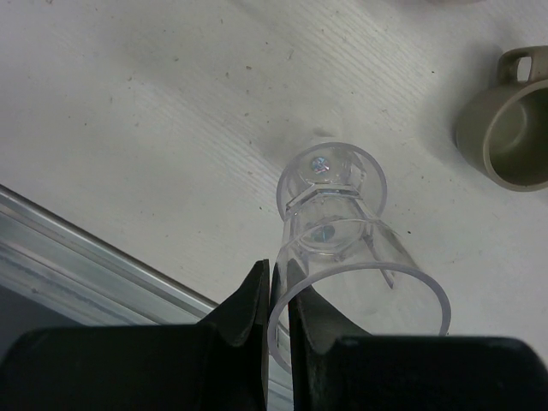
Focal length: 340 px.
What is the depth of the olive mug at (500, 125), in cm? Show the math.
Actual size ≈ 8.5 cm
Edges: (500, 56), (500, 185)
Size in the image = 185 - 56 = 129 px
Distance from the camera = focal length × actual size / size in the image = 340 × 8.5 / 129 = 22.4 cm
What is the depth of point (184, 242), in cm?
28.7
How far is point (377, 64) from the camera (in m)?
0.23
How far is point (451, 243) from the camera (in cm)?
28.9
